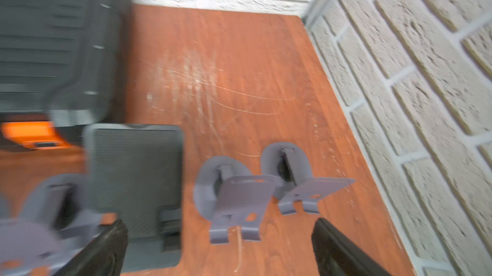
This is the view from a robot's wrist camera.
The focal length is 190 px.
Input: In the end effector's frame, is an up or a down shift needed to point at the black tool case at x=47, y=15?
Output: up
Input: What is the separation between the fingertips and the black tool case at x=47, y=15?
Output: 28.9 centimetres
